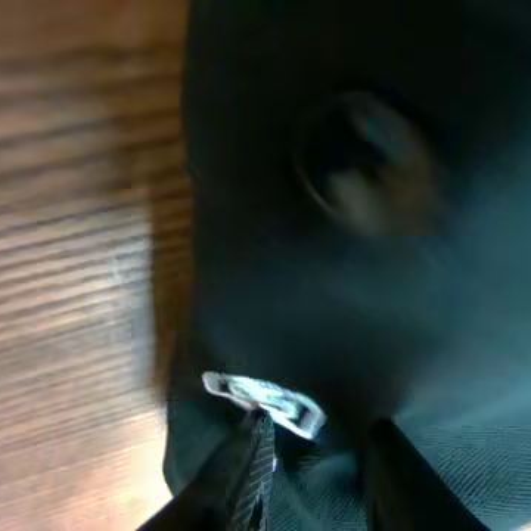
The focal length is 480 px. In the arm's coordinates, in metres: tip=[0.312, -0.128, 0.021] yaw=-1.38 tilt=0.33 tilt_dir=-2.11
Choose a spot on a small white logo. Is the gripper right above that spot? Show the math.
Small white logo: pixel (264, 401)
Spot straight below the gripper: (298, 365)
Offset right in the picture ≈ -0.008 m
Offset up in the picture ≈ -0.007 m
Picture right, in the arm's axes = (cos(yaw), sin(yaw)) = (cos(-1.38), sin(-1.38)) = (0.190, -0.982)
Picture up, in the arm's axes = (-sin(yaw), cos(yaw)) = (0.982, 0.190)
Move = offset right × picture right + offset up × picture up = -0.008 × (0.190, -0.982) + (-0.007) × (0.982, 0.190) = (-0.008, 0.007) m
New position = tip + move = (0.312, -0.128) + (-0.008, 0.007) = (0.304, -0.121) m
Distance to move = √((-0.008)² + 0.007²) = 0.011 m
Lined up (within 0.02 m)? 0.011 < 0.02, so yes
